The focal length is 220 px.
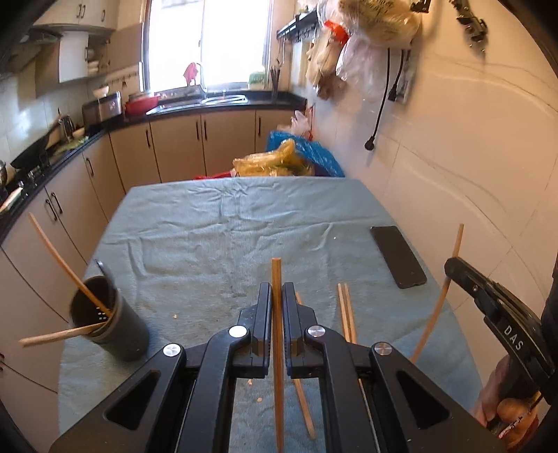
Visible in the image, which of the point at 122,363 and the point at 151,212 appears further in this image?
the point at 151,212

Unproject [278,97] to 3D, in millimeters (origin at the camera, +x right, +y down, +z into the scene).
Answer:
(12, -1124, 1509)

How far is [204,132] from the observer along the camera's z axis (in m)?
1.28

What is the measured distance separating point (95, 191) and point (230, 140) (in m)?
0.99

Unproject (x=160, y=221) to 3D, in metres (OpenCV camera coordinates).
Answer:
(-0.259, -0.027, 0.425)

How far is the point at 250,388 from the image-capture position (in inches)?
8.35

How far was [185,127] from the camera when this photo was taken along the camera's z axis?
1217mm

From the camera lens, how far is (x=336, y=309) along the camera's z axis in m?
0.31

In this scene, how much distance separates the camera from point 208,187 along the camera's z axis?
534mm

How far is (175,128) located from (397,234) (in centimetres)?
142.4

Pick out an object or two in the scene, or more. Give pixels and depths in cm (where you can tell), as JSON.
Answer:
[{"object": "white wall", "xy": [471, 157]}, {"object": "black phone", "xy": [398, 256], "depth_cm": 39.0}, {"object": "wooden chopstick", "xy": [277, 348]}, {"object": "dark cylindrical utensil holder", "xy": [108, 319]}, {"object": "blue-grey tablecloth", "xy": [216, 237], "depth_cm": 40.3}]

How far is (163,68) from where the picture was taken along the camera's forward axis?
132.0cm

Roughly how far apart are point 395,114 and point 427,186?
0.26 metres

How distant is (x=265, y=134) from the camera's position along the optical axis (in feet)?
4.51

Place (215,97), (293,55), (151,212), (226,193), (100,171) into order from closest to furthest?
(151,212), (226,193), (100,171), (293,55), (215,97)

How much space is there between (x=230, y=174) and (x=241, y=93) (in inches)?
42.83

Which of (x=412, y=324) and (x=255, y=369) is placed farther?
(x=412, y=324)

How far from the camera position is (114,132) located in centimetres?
107.3
